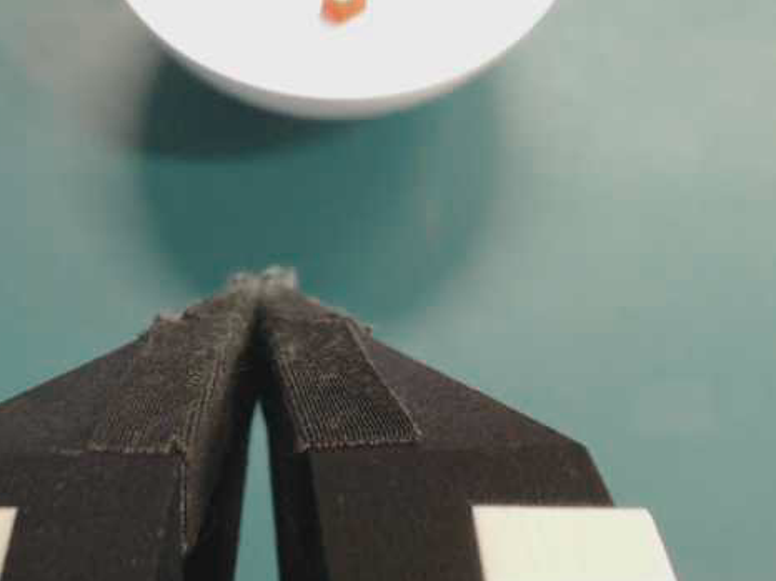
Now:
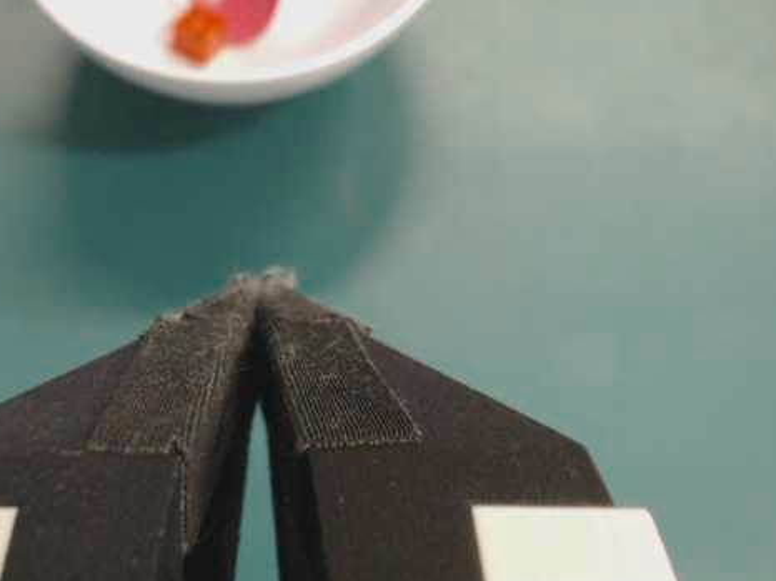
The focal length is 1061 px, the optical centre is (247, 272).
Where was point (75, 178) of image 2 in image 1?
[152, 183]
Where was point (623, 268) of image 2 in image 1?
[721, 321]
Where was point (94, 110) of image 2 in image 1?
[175, 114]
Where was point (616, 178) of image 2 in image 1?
[720, 224]
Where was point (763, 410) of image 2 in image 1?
out of view
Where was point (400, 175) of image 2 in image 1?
[489, 204]
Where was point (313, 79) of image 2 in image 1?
[411, 101]
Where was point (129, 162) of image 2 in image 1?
[207, 170]
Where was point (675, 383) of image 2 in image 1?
[769, 449]
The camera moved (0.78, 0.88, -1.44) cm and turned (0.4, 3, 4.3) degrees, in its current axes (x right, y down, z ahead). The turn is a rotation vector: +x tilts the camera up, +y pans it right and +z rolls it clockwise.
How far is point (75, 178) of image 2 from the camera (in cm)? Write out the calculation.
In image 1: (152, 183)
Lens distortion: small
With the camera's turn undone = (152, 183) rotated by (-0.4, -3, -4.3) degrees = (90, 199)
Parallax in y = 199 − 178 = 21 px
Pixels from centre = 199 − 272 = -73 px
Depth = (focal length × move down − pixels from centre × move ahead) ÷ parallax = (1061 × 0.88 − (-73) × (-1.44)) ÷ 21 = (933.68 − 105.12) ÷ 21 = 828.56 ÷ 21 = 39.5 cm
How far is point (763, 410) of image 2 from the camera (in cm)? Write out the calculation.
In image 1: out of view, so can't triangulate
Depth by eye ≈ 35.5 cm
